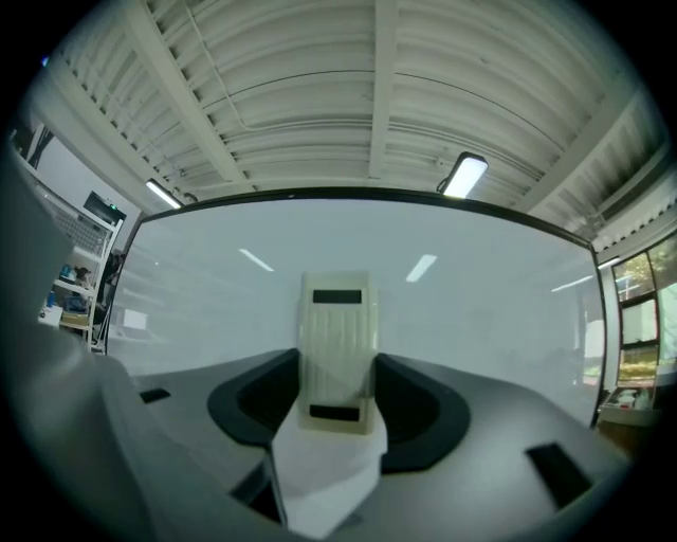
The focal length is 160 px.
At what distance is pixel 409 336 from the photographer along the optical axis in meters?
0.12

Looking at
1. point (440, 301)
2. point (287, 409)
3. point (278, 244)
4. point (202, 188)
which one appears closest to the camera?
point (287, 409)

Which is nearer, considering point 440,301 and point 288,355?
point 288,355

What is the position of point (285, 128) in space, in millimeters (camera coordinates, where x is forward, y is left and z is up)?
(1105, 441, 1215)

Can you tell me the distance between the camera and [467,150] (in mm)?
948

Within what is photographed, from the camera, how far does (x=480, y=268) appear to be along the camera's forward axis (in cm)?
13.2

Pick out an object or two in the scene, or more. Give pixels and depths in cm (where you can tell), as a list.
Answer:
- whiteboard [487,286]
- eraser [336,339]: 9.1 cm

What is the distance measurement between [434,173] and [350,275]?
1.76 m

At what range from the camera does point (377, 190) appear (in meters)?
0.18

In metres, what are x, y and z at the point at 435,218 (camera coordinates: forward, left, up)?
(0.159, -0.112, 0.055)

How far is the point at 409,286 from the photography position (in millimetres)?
139

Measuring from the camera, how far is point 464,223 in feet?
0.49

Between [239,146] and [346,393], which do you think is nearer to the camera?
[346,393]

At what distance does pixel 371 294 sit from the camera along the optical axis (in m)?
0.10

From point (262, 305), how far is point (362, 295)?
11.1 cm

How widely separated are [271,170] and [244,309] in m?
1.96

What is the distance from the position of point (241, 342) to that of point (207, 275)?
0.10 meters

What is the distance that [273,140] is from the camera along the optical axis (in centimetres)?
122.3
